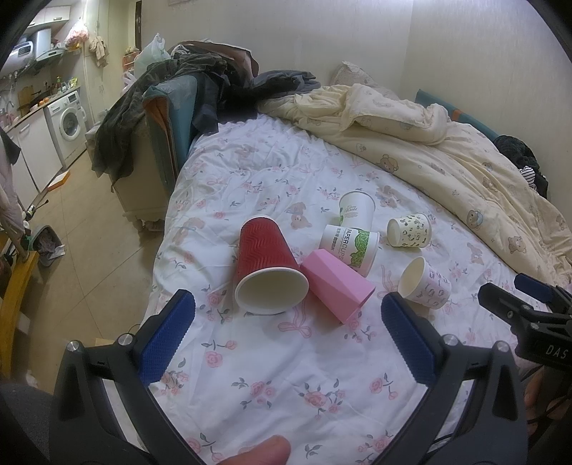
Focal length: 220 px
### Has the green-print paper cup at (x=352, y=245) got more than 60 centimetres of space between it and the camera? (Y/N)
N

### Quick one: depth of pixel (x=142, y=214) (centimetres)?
It's 86.2 centimetres away.

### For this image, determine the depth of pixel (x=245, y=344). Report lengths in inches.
Roughly 9.3 inches from the viewpoint.

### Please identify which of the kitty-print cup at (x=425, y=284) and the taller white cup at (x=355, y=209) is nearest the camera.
The kitty-print cup is in front.

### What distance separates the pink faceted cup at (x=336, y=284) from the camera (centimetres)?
The pink faceted cup at (x=336, y=284) sits about 25.8 centimetres away.

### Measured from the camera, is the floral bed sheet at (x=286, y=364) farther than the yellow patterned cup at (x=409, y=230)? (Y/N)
N

